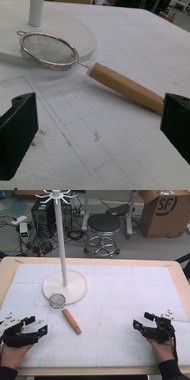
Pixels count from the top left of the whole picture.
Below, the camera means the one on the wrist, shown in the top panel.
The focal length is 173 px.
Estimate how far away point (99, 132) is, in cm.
16.6
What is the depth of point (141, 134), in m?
0.178
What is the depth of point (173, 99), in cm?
9.1
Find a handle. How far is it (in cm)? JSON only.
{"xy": [127, 86], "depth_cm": 20.1}
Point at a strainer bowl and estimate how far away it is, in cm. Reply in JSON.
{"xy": [47, 51], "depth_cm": 22.2}
